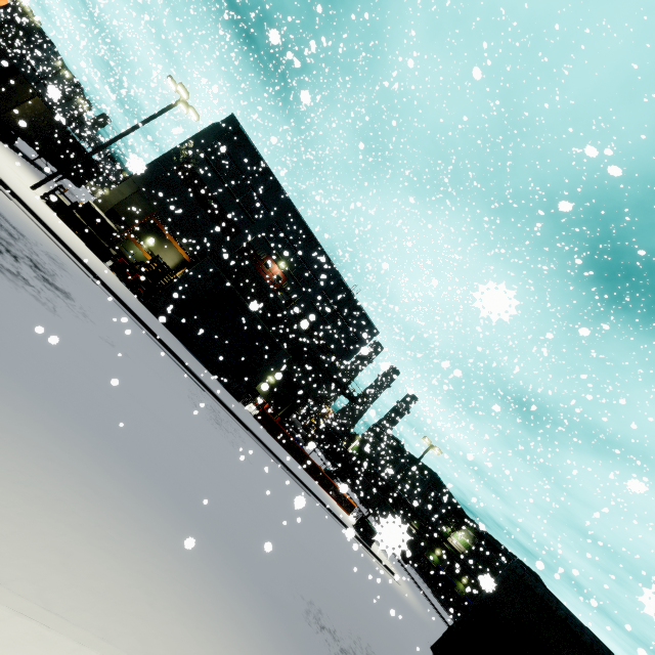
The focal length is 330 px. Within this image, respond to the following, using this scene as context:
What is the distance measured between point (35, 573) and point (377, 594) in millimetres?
17684

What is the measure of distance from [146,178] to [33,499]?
92.3 feet

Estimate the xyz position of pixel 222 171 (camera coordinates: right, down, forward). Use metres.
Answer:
(-9.09, -13.52, 28.38)

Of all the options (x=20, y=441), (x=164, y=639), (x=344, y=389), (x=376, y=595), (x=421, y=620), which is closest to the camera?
(x=164, y=639)

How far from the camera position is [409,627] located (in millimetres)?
16891

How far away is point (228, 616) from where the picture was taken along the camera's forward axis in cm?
547

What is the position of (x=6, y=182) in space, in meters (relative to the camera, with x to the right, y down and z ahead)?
(-13.39, -6.04, 13.66)

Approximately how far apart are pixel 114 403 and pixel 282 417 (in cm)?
2674

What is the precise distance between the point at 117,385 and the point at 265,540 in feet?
19.5

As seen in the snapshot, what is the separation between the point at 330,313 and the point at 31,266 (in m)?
25.7

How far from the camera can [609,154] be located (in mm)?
5574

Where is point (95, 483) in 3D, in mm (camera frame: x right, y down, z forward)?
(-3641, 2452, 5145)

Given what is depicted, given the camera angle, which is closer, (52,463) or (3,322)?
(52,463)

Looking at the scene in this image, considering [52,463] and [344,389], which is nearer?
[52,463]

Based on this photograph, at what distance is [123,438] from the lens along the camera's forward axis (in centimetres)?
688

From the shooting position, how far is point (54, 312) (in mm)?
8727

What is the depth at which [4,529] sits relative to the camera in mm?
3441

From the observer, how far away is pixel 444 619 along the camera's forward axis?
32125 millimetres

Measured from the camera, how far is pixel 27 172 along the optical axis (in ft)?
66.4

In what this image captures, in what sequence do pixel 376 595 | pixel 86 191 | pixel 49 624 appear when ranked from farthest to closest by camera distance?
pixel 86 191
pixel 376 595
pixel 49 624

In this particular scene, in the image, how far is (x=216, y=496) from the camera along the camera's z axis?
8.66 meters

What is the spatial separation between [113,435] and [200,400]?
8.81m

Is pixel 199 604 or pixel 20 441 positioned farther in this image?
pixel 199 604
